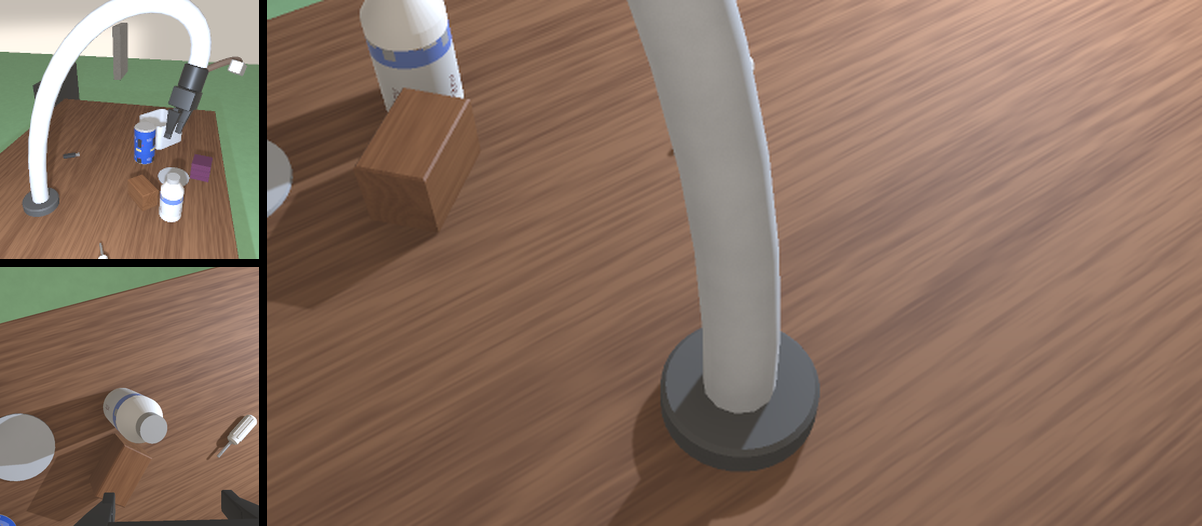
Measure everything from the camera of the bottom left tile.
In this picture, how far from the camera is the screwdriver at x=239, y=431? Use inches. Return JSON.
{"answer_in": 16.3}
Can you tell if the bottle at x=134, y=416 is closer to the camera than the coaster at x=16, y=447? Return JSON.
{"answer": true}
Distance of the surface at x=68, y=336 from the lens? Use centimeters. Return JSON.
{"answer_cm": 32.0}
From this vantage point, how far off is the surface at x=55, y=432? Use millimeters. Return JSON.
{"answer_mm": 335}
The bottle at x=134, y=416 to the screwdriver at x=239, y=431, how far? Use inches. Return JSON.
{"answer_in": 9.2}
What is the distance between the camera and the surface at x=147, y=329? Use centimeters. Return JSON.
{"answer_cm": 35.2}
